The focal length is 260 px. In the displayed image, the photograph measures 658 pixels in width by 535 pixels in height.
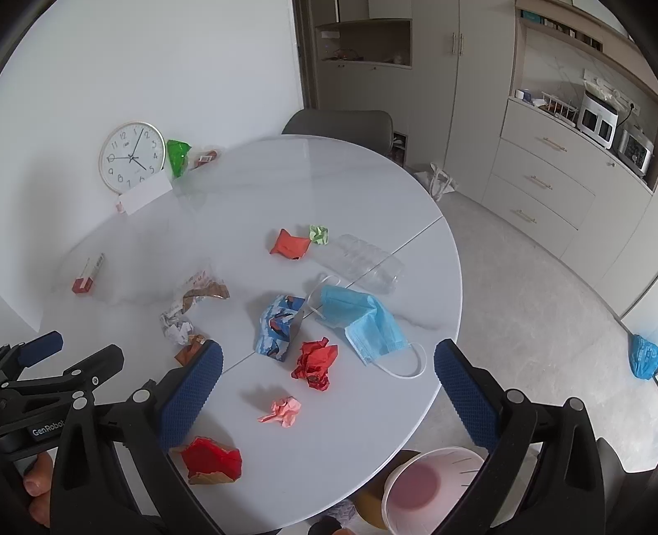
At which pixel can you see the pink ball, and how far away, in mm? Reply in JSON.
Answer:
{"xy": [282, 412], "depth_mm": 282}

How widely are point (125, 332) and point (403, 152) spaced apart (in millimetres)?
2329

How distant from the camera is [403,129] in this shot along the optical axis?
191.8cm

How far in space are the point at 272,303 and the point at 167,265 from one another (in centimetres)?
30.0

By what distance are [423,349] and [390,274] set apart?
0.491 feet

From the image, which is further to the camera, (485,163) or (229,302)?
(485,163)

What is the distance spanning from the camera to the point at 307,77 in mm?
2220

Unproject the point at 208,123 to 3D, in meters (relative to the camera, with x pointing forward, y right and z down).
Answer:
(0.764, -0.448, -0.537)

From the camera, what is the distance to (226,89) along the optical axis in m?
0.72

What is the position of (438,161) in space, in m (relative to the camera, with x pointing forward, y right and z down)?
(1.840, 0.901, -0.873)

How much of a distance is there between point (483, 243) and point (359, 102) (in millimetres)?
1709

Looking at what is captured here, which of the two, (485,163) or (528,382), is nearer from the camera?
(528,382)

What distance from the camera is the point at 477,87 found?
1183 mm

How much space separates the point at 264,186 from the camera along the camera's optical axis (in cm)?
66.7

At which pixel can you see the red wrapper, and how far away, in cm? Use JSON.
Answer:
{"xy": [313, 361], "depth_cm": 30.3}

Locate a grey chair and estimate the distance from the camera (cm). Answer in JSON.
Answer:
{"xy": [341, 123], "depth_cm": 90.1}

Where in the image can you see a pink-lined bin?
(428,489)

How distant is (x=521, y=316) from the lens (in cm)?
113.5

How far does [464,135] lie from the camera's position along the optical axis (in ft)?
4.95

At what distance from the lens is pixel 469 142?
59.49 inches

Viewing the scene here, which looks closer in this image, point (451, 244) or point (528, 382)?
point (451, 244)
